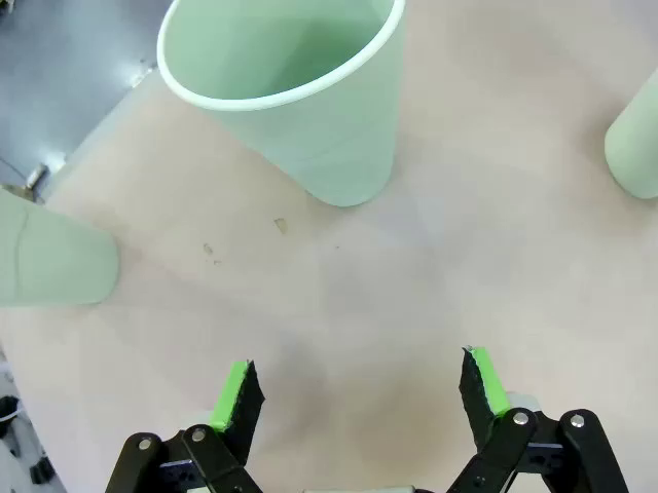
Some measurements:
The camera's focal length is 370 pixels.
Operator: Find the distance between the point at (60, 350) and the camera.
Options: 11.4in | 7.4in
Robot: 11.4in
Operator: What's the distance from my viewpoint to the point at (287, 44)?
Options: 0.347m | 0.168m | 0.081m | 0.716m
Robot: 0.168m
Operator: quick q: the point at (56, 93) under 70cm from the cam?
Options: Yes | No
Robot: No
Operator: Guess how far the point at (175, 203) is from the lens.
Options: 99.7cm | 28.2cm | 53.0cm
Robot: 28.2cm
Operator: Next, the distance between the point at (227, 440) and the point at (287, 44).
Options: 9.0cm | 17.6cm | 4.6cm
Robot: 17.6cm
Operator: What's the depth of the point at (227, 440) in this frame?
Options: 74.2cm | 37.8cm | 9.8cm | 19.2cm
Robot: 9.8cm
